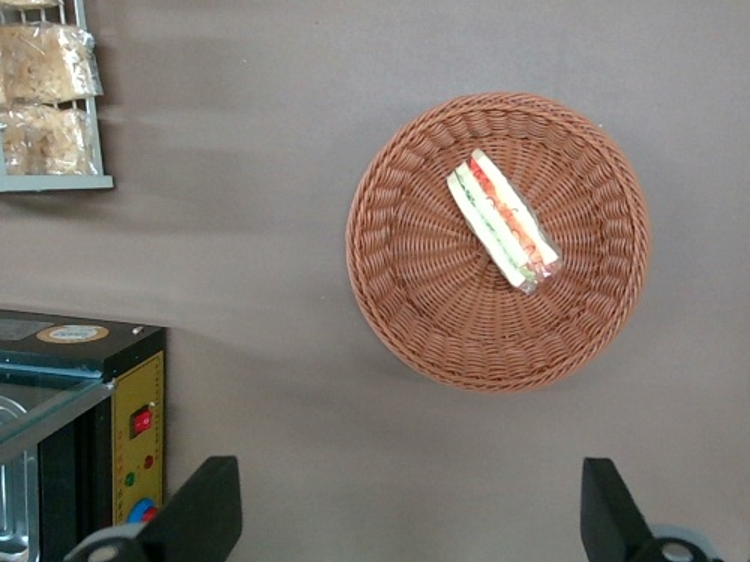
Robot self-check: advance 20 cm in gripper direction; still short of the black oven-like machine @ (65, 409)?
yes
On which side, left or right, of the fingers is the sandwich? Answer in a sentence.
The answer is right.
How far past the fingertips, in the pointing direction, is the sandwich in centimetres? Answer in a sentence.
I'd say 36.8 cm.
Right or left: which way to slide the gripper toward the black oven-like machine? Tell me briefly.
Going by the photo, left.
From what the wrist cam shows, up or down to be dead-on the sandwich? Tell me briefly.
Up, in the camera frame.
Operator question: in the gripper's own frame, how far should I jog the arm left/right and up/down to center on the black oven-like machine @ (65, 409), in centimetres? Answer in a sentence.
Move 31.0 cm left and 10.5 cm down.
